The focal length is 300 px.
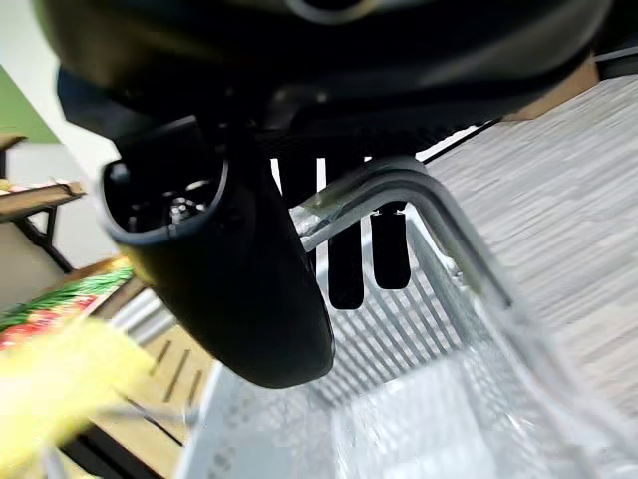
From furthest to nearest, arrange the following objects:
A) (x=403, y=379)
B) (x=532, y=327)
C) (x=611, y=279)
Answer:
(x=611, y=279)
(x=403, y=379)
(x=532, y=327)

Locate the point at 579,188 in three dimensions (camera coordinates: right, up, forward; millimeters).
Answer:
(1145, 270, 1310)

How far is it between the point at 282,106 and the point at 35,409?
25.6 centimetres

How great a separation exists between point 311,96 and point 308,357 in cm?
6.3

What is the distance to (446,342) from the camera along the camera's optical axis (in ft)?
1.38

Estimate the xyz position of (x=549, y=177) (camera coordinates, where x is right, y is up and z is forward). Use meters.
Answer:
(1.183, 0.372, 1.532)

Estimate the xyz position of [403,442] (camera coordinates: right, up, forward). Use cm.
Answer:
(10.5, -23.8, 37.1)

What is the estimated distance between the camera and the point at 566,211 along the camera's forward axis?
1.23 metres

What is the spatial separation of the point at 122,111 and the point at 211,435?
0.29 m

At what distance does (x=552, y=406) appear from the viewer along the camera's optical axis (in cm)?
12.9

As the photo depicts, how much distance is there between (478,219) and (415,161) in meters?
1.69

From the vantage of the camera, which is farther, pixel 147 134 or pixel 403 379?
pixel 403 379

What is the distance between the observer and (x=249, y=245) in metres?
0.06

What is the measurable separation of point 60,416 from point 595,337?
1036 millimetres

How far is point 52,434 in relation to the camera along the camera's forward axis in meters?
0.19

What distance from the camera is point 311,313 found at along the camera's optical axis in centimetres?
7.6

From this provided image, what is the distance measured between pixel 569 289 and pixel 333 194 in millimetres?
1128

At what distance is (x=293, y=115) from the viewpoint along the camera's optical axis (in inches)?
2.24

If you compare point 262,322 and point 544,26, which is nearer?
point 544,26

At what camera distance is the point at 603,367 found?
2.245 feet

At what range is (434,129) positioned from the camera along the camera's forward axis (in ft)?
0.21

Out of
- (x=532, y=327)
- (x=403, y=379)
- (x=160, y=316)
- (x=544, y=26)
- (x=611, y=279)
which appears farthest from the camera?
(x=611, y=279)

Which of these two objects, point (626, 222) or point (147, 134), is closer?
point (147, 134)
